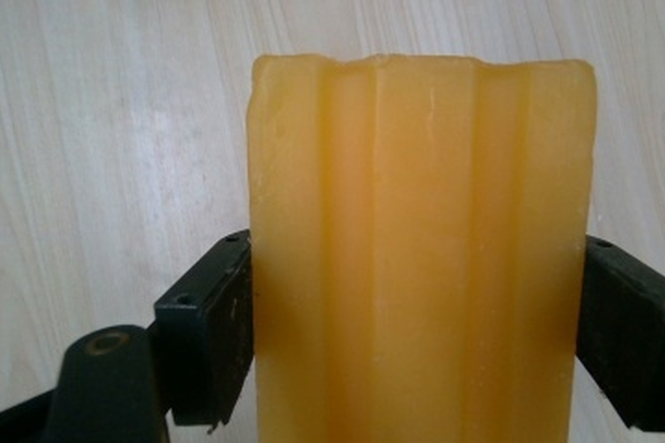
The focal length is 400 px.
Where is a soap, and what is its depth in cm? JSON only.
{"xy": [422, 152], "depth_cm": 7.5}
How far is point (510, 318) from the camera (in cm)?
8.0
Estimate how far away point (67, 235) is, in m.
0.20
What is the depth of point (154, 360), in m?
0.06
